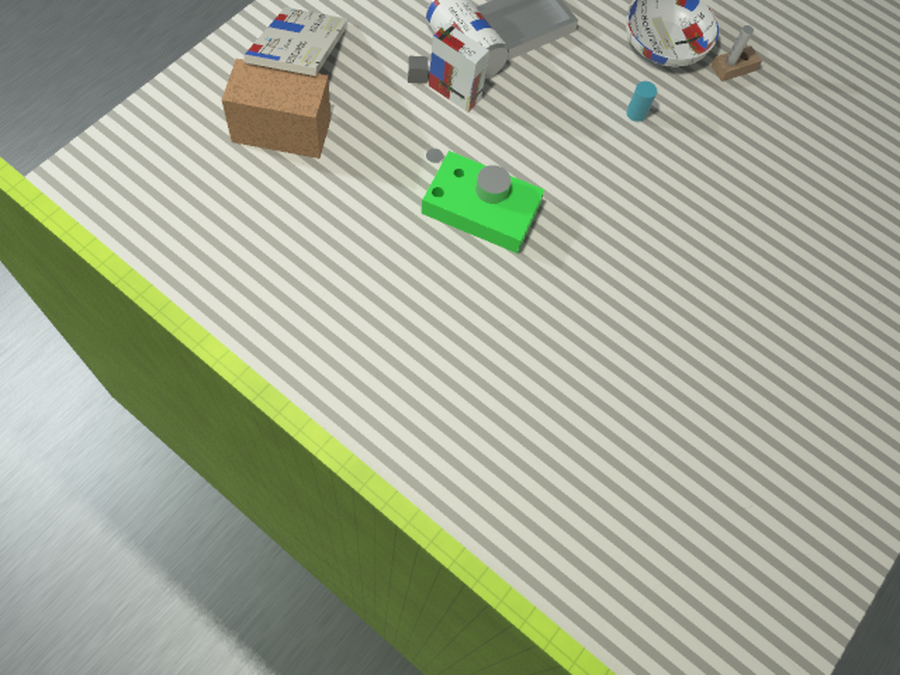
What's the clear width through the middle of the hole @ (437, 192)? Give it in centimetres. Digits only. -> 1.6
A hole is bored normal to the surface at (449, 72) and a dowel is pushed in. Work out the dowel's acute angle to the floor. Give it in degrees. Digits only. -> 0
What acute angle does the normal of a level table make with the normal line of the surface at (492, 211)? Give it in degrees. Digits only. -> 1
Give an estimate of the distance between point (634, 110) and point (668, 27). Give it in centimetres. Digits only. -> 18.5
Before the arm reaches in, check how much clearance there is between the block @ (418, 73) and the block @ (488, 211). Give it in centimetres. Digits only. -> 13.9
